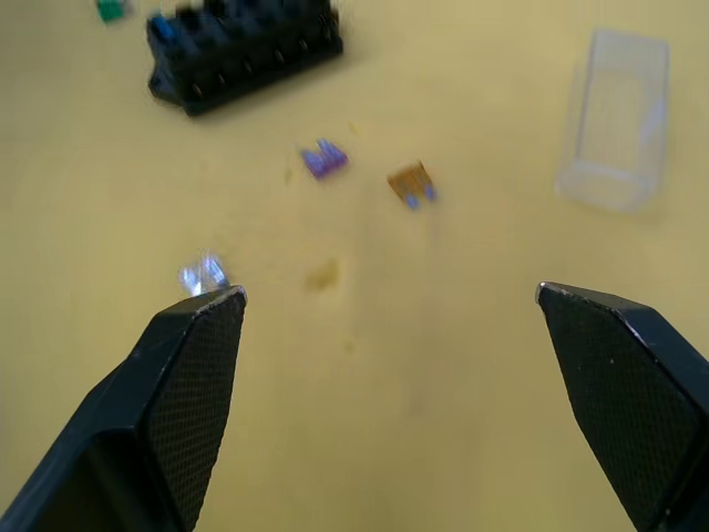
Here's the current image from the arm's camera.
the point at (575, 358) depth value:
9 cm
depth of the point at (214, 418):
8 cm
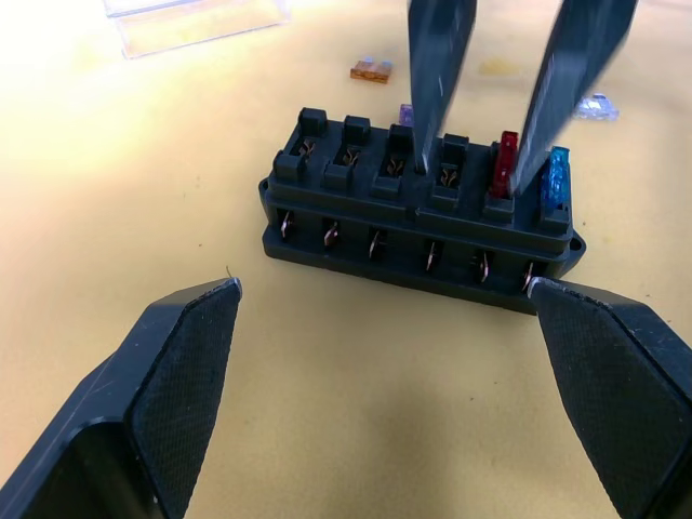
the point at (675, 402) depth value:
6 cm
depth of the point at (427, 280):
14 cm
